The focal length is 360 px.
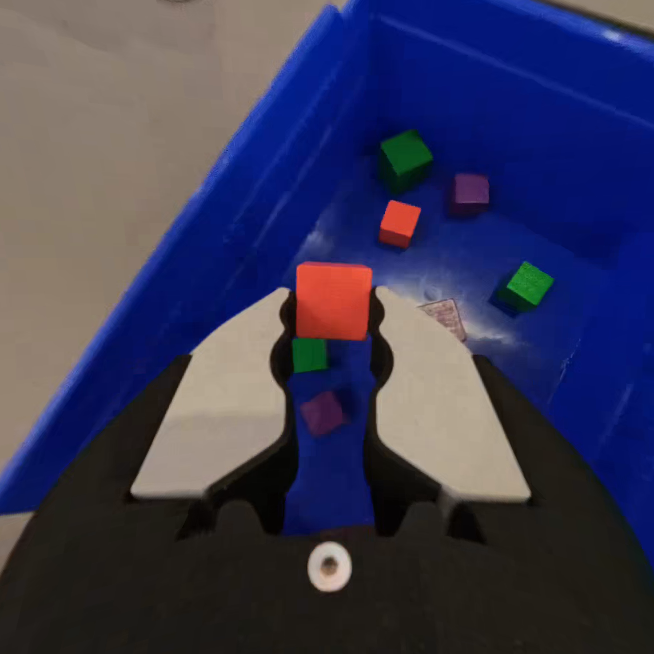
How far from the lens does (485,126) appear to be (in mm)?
199

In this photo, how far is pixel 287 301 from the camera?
116 mm

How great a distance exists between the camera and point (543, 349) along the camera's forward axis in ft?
0.715

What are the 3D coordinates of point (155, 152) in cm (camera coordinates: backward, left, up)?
(-26.9, 12.9, 13.2)

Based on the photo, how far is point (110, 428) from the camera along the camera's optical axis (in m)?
0.075

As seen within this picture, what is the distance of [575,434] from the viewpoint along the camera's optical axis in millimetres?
181

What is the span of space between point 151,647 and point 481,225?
251mm

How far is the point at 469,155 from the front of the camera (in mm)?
221

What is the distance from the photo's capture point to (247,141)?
15.0cm

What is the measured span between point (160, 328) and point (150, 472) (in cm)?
10.8

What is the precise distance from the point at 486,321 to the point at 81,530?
220 mm

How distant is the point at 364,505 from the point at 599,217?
223 mm

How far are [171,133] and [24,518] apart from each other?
0.920 feet

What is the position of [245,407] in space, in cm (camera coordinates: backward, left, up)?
(-7.9, 1.8, -1.7)

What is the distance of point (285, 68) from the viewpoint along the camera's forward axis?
153 millimetres

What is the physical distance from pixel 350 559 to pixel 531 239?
0.240 m

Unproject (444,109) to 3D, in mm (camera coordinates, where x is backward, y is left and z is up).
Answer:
(-204, -68, 127)

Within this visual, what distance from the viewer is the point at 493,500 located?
2.43 inches
